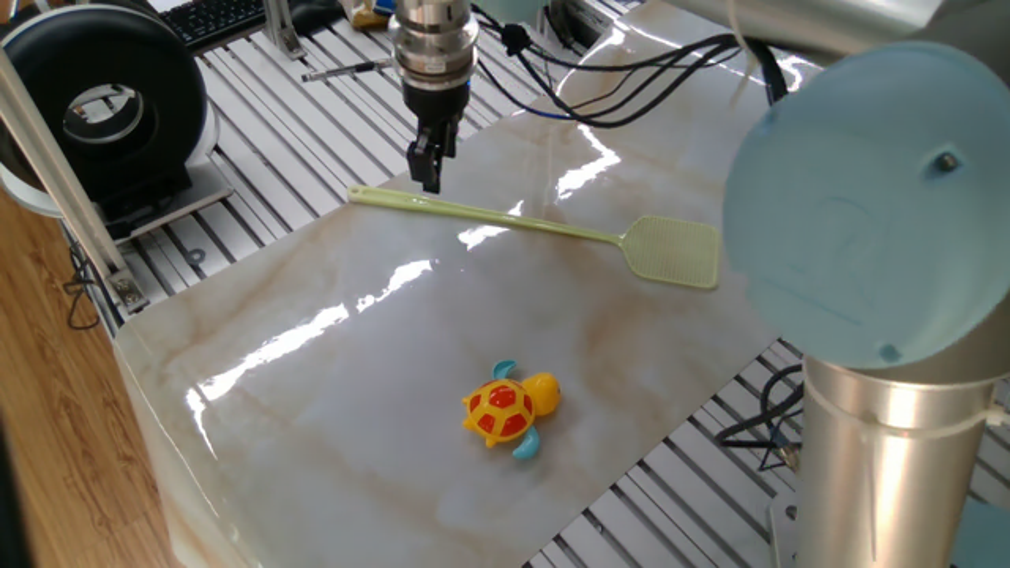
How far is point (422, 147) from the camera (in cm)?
77.8
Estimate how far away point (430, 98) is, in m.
0.76
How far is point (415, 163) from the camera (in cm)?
79.7
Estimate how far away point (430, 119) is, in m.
0.78
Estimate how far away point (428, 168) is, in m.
0.80
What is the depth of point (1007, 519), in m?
0.56
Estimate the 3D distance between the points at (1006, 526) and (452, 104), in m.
0.61
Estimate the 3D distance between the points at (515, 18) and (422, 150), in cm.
23.9
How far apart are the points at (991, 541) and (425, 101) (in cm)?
62.6
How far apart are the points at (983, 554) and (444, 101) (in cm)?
61.2
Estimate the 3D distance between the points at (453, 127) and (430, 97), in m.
0.11
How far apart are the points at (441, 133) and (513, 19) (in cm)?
25.8
